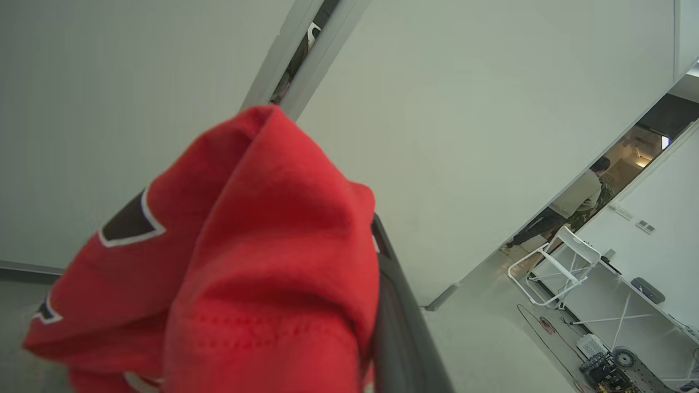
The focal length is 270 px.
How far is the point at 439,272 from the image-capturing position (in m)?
0.999

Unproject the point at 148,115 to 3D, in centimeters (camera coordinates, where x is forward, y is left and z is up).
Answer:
(37.6, 28.8, 11.4)

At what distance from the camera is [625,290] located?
2.675 m

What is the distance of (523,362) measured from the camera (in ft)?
2.029

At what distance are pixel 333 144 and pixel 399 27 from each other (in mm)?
223

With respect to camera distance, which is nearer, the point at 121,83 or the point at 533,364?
the point at 121,83

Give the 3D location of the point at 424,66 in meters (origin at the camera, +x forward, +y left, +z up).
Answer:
(0.474, -0.135, 0.231)

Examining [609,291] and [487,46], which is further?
[609,291]

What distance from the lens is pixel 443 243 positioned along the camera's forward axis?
881 millimetres

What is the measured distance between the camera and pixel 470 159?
67.2 cm

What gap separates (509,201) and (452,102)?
50.0cm

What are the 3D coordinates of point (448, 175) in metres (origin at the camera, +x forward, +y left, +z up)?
(0.679, -0.254, 0.050)

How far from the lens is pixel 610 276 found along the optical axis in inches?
110.46

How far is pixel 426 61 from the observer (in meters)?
0.471

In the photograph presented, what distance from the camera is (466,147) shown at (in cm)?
64.0

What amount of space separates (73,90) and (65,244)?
0.283m

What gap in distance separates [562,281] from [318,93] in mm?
3796

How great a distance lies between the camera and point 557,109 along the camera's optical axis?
66.9 centimetres

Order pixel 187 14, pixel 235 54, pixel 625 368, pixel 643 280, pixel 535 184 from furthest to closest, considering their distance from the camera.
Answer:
pixel 643 280
pixel 625 368
pixel 535 184
pixel 235 54
pixel 187 14

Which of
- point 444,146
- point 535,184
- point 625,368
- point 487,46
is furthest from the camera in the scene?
point 625,368

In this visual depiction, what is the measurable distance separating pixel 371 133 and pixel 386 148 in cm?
5.6

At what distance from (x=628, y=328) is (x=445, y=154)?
3547mm

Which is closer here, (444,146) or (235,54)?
(235,54)
